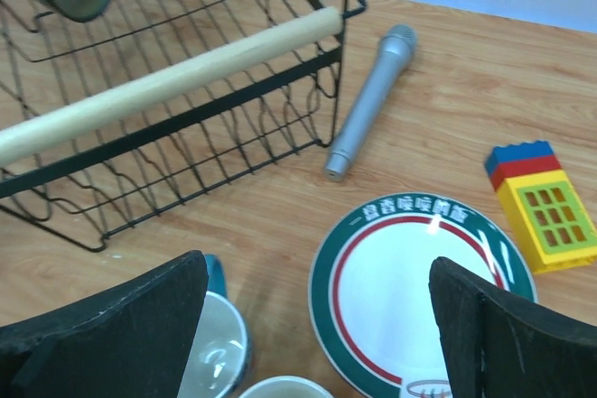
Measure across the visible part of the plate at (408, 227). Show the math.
Physical span ≈ 19.8 cm
Edge pixels: (350, 382), (473, 209)
Span in the image = √((473 - 350)² + (382 - 209)²) = 212 px
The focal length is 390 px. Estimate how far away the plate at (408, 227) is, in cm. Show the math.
Depth = focal length × physical span / span in the image = 390 × 19.8 / 212 = 36.4 cm
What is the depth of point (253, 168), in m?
0.43
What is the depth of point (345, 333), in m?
0.34
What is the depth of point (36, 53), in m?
0.54
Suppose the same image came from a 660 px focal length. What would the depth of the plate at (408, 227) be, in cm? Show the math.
Depth = focal length × physical span / span in the image = 660 × 19.8 / 212 = 61.6 cm
